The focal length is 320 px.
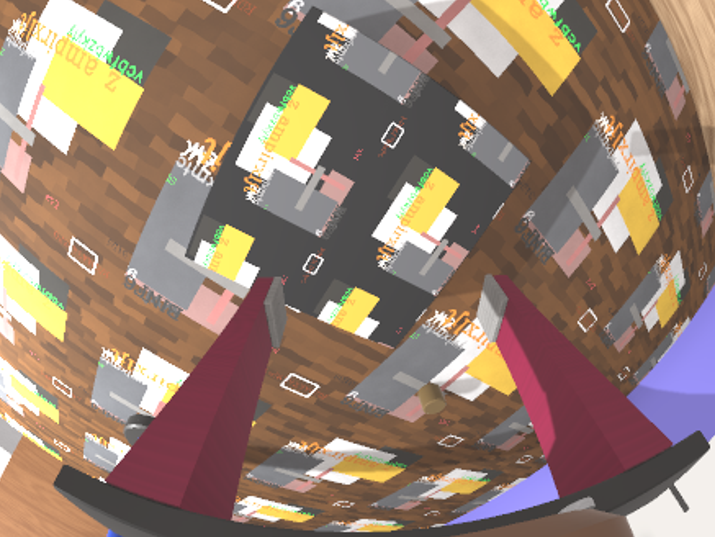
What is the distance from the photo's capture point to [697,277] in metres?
0.352

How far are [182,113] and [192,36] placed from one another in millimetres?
56

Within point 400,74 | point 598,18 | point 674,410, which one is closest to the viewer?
point 400,74

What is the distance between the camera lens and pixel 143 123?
18.1cm

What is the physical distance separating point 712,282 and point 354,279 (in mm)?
756

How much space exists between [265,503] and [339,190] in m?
0.563

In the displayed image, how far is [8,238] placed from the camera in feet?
0.638

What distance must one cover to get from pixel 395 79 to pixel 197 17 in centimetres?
14.8

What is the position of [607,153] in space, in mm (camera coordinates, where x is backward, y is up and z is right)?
(-231, 107, 241)

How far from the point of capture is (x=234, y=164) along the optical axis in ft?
0.503

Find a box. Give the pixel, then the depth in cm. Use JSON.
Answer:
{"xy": [354, 184], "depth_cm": 16.6}

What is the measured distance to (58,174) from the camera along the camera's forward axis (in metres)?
0.182

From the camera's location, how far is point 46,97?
150 millimetres

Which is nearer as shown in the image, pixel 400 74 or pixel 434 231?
pixel 400 74

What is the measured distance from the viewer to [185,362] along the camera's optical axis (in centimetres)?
28.3

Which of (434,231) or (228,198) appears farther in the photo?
(434,231)

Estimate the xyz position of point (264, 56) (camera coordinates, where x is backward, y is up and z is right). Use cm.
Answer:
(-17.4, 13.8, -6.1)

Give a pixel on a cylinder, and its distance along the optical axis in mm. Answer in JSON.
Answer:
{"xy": [431, 398], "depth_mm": 312}

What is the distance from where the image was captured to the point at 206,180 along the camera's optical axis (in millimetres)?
209
